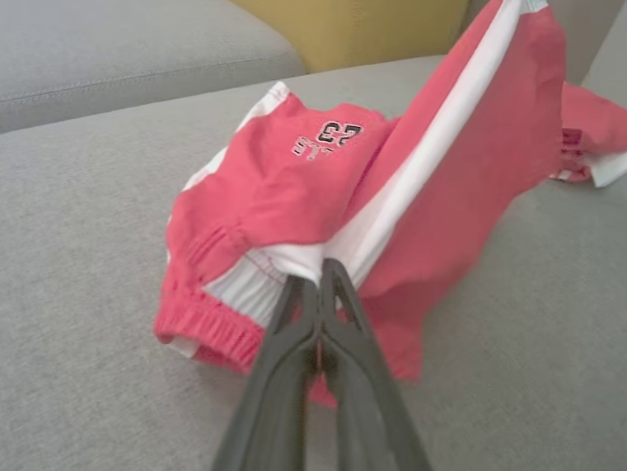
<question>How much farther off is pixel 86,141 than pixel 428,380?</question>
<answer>Estimated 4.9 in.</answer>
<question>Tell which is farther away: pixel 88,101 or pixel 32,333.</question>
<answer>Pixel 88,101 is the more distant one.</answer>
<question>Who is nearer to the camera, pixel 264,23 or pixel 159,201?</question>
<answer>Should be pixel 159,201.</answer>
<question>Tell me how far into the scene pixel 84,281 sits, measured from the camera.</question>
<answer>I'd say 9.0 in.</answer>
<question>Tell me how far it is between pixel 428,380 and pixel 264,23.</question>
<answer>Straight line: 28.1 in.</answer>
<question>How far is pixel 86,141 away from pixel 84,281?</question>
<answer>6.6 in or so.</answer>
